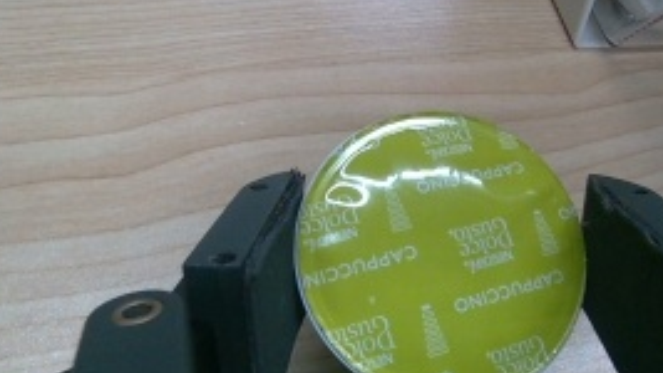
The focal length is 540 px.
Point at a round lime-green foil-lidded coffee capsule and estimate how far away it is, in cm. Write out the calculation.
Position in the image: (440, 247)
Endpoints: (296, 258), (584, 258)
Apparent span = 584 - 296 = 288 px
Physical span ≈ 4.8 cm
Distance from the camera = focal length · physical span / apparent span = 540 · 4.8 / 288 = 9.0 cm
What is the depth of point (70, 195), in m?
0.131
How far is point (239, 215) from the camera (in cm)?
8.3
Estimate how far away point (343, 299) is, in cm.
8.3
